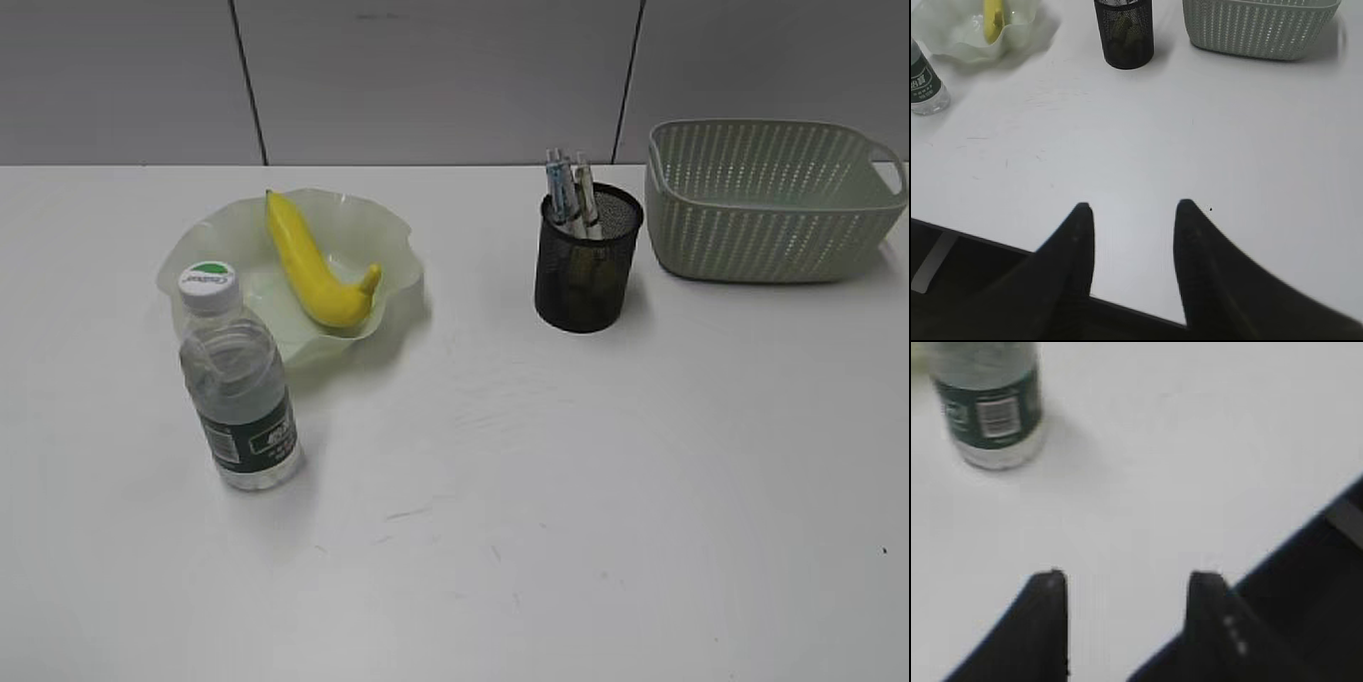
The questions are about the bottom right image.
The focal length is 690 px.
What distance is the bottle at (981, 357) from the camera at (centimeters)? Answer in a sentence.
Seen from the camera, the bottle at (981, 357) lies at a depth of 34.1 cm.
Say the depth of the spot at (1095, 529). Measure in centimeters. Answer in a sentence.
The spot at (1095, 529) has a depth from the camera of 40.9 cm.
Depth-wise, which is further back, the spot at (919, 553) or the spot at (1319, 620)? Answer in a sentence.
Of the two, the spot at (919, 553) and the spot at (1319, 620), the farther is the spot at (1319, 620).
